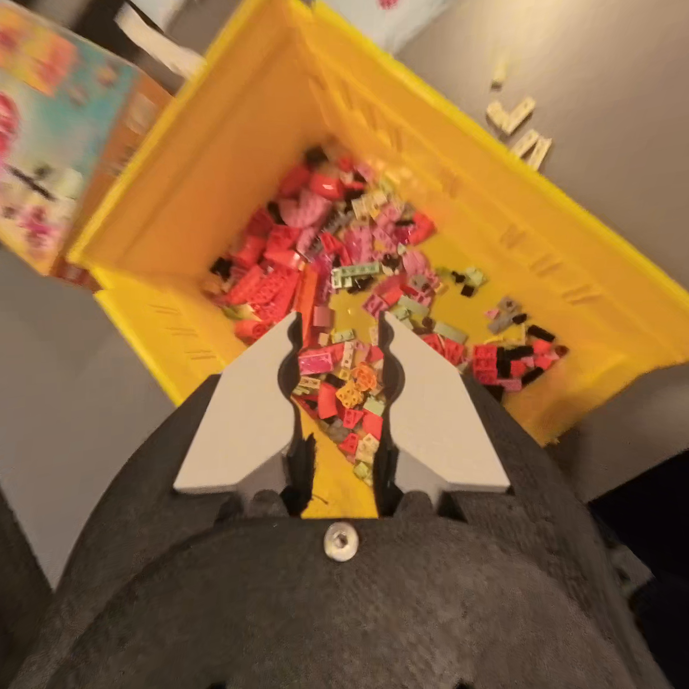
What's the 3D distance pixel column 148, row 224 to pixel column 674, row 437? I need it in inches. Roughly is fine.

Just about 15 inches.

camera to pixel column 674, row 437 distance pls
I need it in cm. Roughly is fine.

19 centimeters from the camera.

